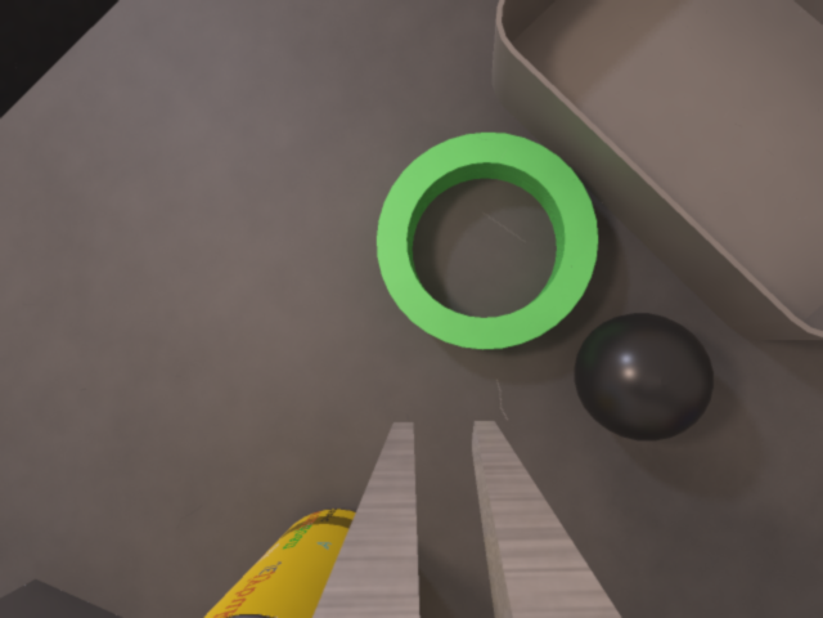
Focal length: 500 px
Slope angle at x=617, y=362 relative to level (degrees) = 37
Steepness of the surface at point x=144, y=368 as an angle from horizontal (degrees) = 0
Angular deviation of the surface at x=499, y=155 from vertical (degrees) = 90
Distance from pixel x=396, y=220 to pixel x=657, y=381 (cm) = 14
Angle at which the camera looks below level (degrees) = 82
